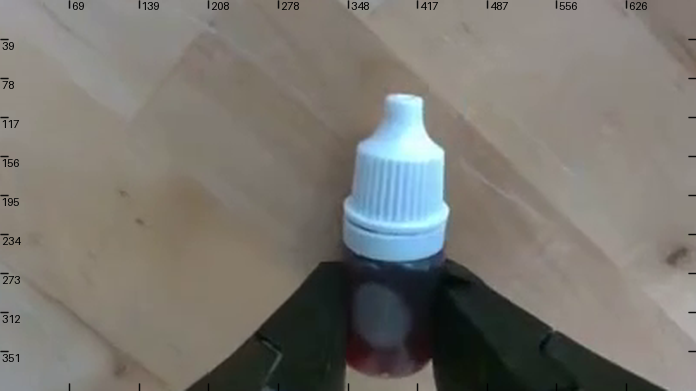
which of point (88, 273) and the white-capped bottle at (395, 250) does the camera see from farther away point (88, 273)
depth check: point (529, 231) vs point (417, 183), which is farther point (529, 231)
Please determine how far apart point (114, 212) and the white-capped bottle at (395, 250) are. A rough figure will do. 6 cm
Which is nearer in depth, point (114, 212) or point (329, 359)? point (329, 359)
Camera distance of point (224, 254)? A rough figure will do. 11 cm
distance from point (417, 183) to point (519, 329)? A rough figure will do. 3 cm
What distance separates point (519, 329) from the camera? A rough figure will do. 8 cm
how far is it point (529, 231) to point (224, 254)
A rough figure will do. 6 cm
